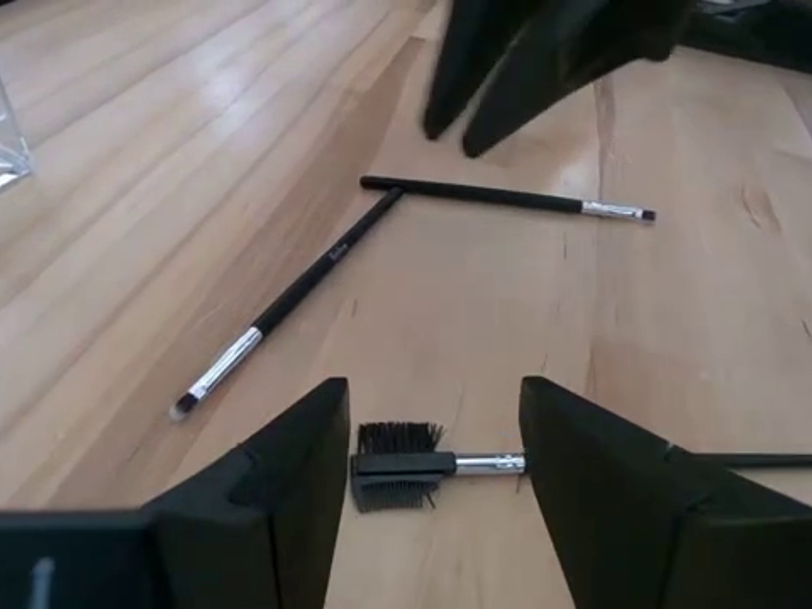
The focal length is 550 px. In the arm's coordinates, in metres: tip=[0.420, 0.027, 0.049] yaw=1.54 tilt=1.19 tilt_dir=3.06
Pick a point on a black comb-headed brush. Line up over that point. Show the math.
Black comb-headed brush: pixel (406, 465)
Going straight down, the gripper lands at: (400, 536)
Gap right in the image ≈ 0.001 m
Gap up in the image ≈ 0.019 m
Image right, in the arm's axes = (cos(yaw), sin(yaw)) = (cos(1.54), sin(1.54)) = (0.031, 1.000)
Image up, in the arm's axes = (-sin(yaw), cos(yaw)) = (-1.000, 0.031)
Move = gap right × image right + gap up × image up = 0.001 × (0.031, 1.000) + 0.019 × (-1.000, 0.031) = (-0.019, 0.002) m
Goal = tip + move = (0.420, 0.027) + (-0.019, 0.002) = (0.401, 0.029) m
Distance to move = √((-0.019)² + 0.002²) = 0.019 m
Lined up already (within 0.02 m)? 0.019 < 0.02, so yes
